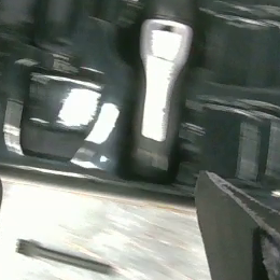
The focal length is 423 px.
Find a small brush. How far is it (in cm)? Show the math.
Location: (66, 256)
Opposite edges: (16, 245), (114, 268)
Size in the image = sqrt((114 - 16)^2 + (268 - 245)^2) = 101 px
Physical size ≈ 7.8 cm
Depth = focal length * physical size / size in the image = 423 * 7.8 / 101 = 32.7 cm
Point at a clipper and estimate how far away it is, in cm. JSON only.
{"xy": [166, 58], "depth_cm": 27.2}
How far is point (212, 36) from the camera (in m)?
0.268
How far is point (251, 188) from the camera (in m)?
0.265
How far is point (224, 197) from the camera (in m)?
0.119
